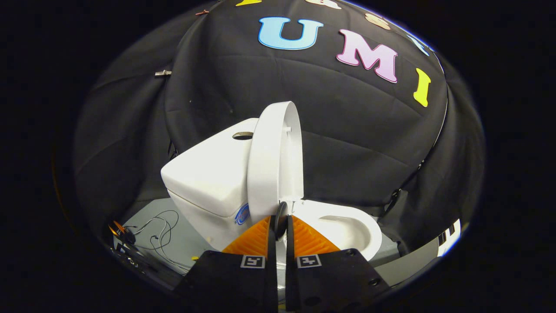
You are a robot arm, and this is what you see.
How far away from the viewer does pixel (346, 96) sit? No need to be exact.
0.62 m
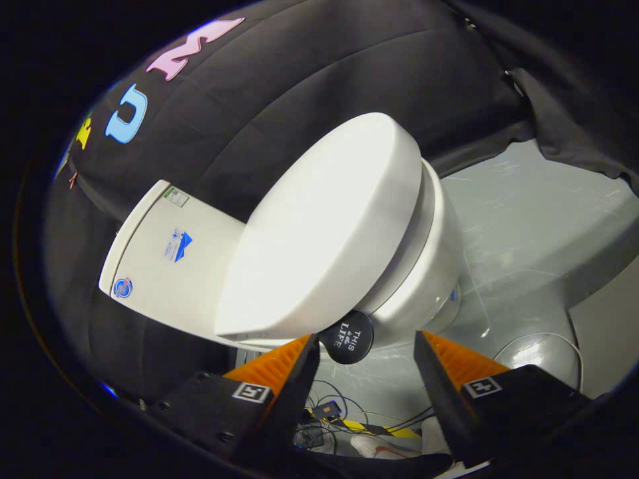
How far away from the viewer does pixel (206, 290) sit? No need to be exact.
0.45 m
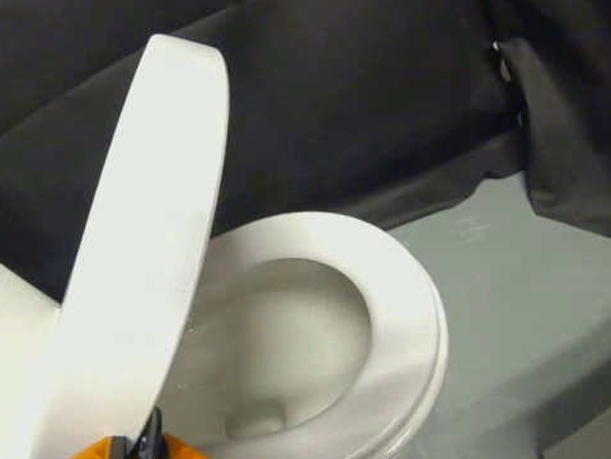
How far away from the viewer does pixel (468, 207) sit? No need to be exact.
1.05 m
